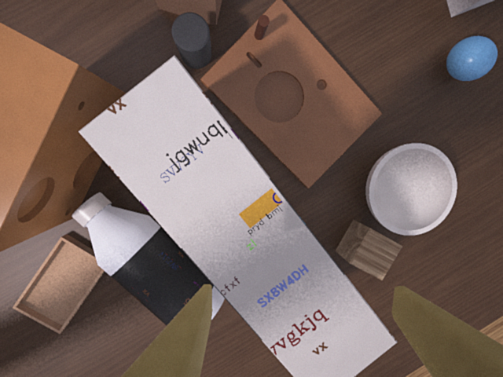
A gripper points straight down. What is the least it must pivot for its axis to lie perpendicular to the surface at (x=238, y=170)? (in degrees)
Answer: 0
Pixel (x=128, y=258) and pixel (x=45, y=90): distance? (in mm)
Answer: 134
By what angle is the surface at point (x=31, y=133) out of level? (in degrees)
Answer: 0
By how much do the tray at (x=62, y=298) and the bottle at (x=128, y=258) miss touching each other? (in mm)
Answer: 13
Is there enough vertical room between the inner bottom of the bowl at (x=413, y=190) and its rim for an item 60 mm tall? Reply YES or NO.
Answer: NO
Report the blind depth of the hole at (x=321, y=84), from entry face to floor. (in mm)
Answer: 4
